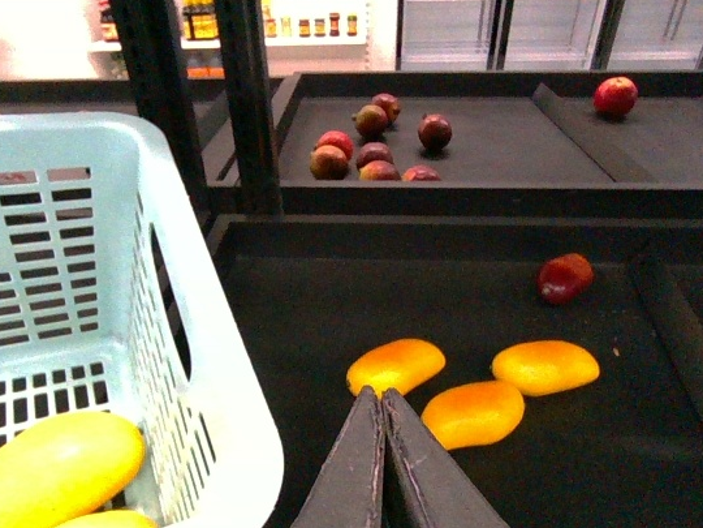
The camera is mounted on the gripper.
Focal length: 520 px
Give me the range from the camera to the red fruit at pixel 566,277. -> That's 0.747 m.
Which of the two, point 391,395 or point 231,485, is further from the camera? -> Point 231,485, I'd say.
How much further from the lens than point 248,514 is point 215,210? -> About 0.747 m further away.
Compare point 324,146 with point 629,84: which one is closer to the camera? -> Point 324,146 sits closer.
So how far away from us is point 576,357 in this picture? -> Approximately 0.616 m.
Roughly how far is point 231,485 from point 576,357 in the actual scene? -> Around 0.540 m, point to point.
